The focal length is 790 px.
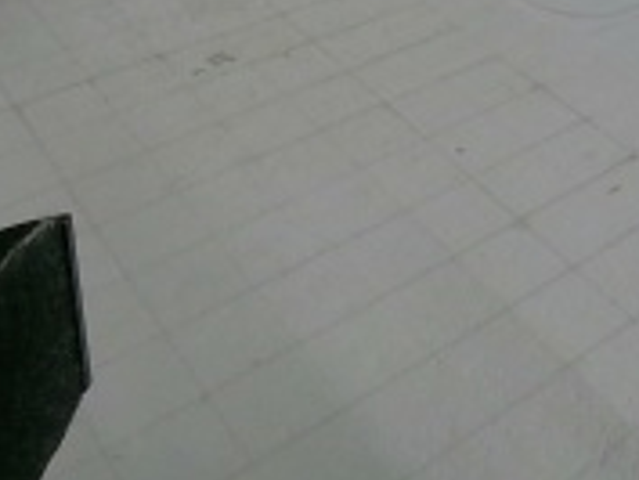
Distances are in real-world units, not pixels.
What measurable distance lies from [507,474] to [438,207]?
0.251ft

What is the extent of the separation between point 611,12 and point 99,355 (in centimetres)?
21.6

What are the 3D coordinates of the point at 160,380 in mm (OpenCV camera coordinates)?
(-35, 31, 174)

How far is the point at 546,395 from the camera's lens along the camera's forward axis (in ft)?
0.571

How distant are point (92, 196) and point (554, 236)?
0.123m

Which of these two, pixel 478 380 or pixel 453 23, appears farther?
pixel 453 23

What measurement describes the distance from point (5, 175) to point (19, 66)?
5.1 cm

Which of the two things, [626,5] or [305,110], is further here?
[626,5]

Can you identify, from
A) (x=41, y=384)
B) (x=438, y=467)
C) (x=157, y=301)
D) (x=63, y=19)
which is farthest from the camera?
(x=63, y=19)

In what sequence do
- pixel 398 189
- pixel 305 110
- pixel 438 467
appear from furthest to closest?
pixel 305 110 > pixel 398 189 > pixel 438 467

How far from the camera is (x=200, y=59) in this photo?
0.833 feet

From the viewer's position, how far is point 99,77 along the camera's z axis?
0.806ft

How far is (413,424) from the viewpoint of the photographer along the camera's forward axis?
0.551 ft

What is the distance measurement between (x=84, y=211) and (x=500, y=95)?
0.130m

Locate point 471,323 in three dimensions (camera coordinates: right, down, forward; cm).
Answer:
(3.6, 2.0, 18.7)

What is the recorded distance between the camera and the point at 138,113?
0.769 ft

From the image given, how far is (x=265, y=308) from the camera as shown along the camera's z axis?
0.187 meters

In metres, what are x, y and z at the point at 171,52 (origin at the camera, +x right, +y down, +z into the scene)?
(-0.048, -0.062, 0.256)

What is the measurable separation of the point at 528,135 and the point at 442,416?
101 millimetres

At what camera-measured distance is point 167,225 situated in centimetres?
20.5

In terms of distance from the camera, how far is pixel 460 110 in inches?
9.48

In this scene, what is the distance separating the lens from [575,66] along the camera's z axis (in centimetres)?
25.7

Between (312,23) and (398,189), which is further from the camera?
(312,23)
